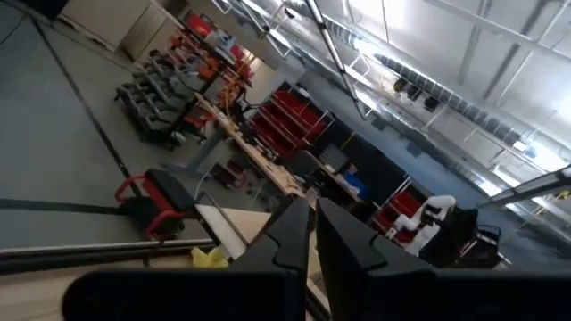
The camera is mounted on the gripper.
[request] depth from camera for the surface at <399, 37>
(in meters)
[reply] about 4.01 meters
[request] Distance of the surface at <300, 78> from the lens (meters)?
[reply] about 5.26 meters
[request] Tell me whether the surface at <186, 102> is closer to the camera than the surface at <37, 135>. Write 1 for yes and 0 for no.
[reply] 0
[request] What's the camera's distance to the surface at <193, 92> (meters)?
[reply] about 3.21 meters
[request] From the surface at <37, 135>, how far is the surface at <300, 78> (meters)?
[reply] about 4.05 meters
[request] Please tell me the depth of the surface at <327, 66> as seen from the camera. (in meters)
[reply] about 5.07 meters
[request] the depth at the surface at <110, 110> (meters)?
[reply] about 3.12 meters
